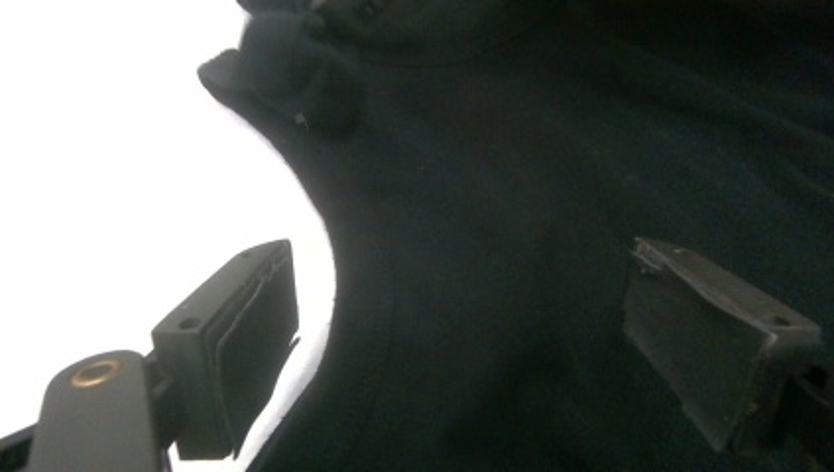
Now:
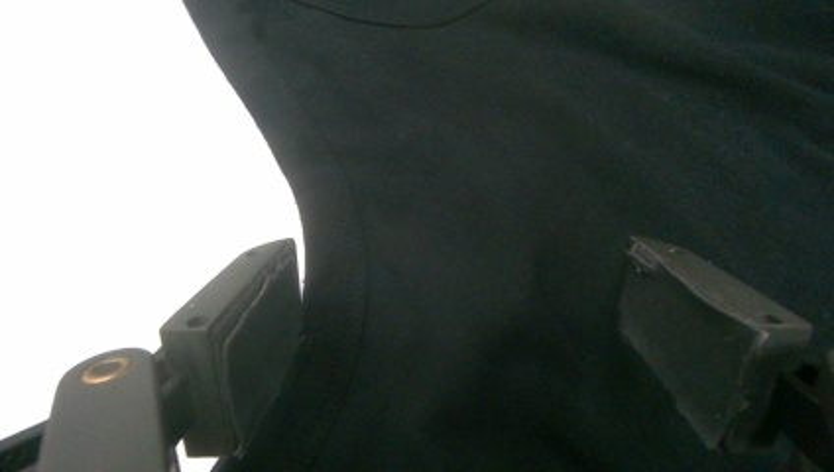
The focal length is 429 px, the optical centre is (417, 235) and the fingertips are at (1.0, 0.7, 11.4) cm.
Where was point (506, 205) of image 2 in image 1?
[516, 230]
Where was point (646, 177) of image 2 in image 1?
[648, 206]
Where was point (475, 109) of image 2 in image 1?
[486, 139]
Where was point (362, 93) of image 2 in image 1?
[382, 123]
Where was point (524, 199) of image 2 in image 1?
[532, 224]
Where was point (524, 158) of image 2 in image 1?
[532, 185]
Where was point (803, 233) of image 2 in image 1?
[798, 264]
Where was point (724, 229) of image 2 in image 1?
[723, 258]
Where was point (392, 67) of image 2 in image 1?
[410, 104]
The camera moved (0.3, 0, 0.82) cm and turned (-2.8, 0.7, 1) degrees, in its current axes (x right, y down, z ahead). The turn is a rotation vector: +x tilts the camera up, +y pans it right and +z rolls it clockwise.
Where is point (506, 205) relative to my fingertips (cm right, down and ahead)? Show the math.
In image 1: (516, 230)
Lens distortion: small
With the camera's turn undone = (516, 230) rotated by (2.8, -0.7, -1) degrees = (510, 207)
Shift in x = 510 - 506 = 4 px, too small to triangulate
Estimated depth ≈ 12.9 cm
Right of the camera = (x - centre x) · depth / focal length = (506 - 417) · 12.9 / 429 = 2.7 cm
Down from the camera = (y - centre y) · depth / focal length = (205 - 235) · 12.9 / 429 = -0.9 cm
From the fingertips = (right, down, depth) - fingertips = (2.7, -0.9, 12.9) - (1.0, 0.7, 11.4) = (1.7, -1.6, 1.5) cm
Between the fingers? no
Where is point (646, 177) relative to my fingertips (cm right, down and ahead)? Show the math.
In image 1: (648, 206)
Lens distortion: small
With the camera's turn undone = (648, 206) rotated by (2.8, -0.7, -1) degrees = (642, 181)
Shift in x = 642 - 646 = -4 px, too small to triangulate
Estimated depth ≈ 13.7 cm
Right of the camera = (x - centre x) · depth / focal length = (646 - 417) · 13.7 / 429 = 7.3 cm
Down from the camera = (y - centre y) · depth / focal length = (177 - 235) · 13.7 / 429 = -1.9 cm
From the fingertips = (right, down, depth) - fingertips = (7.3, -1.9, 13.7) - (1.0, 0.7, 11.4) = (6.3, -2.6, 2.3) cm
Between the fingers? no
